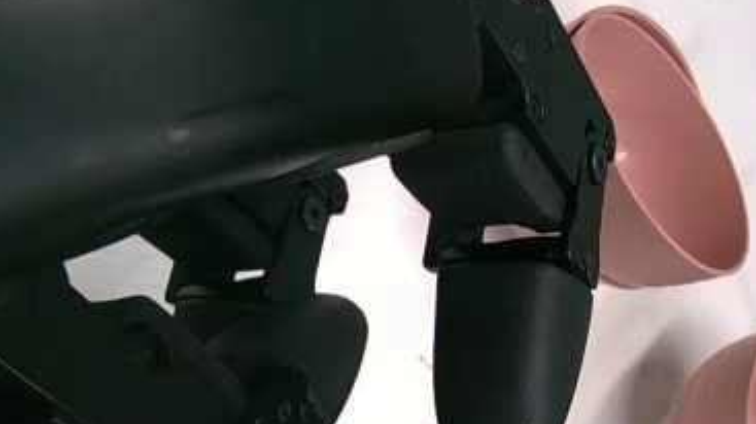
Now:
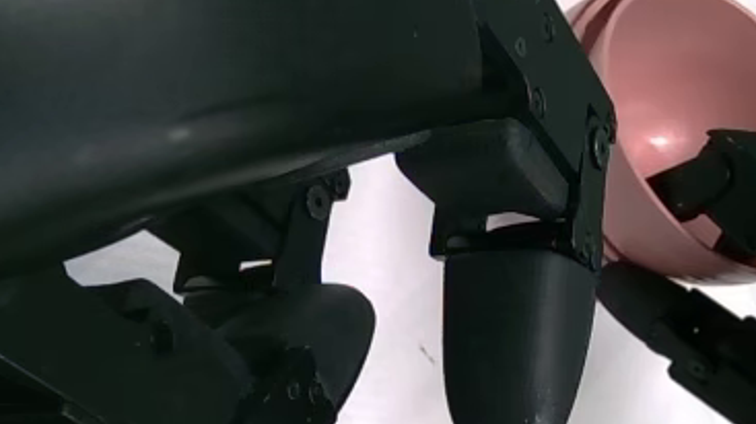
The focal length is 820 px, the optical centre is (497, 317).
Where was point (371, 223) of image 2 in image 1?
[370, 238]
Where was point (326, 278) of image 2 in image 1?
[320, 289]
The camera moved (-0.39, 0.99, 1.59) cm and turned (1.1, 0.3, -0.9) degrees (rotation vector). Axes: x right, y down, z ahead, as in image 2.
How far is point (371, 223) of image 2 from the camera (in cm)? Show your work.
In image 1: (370, 238)
Lens distortion: small
Corrected for the turn = (370, 238) rotated by (-1.1, -0.3, 0.9) degrees = (367, 252)
Shift in y = 252 - 223 = 29 px
Pixels from centre = 252 - 317 = -65 px
Depth = (focal length * move down - pixels from centre * move ahead) / shift = (820 * 0.99 - (-65) * 1.59) / 29 = (811.8 - (-103.35)) / 29 = 915.15 / 29 = 31.6 cm
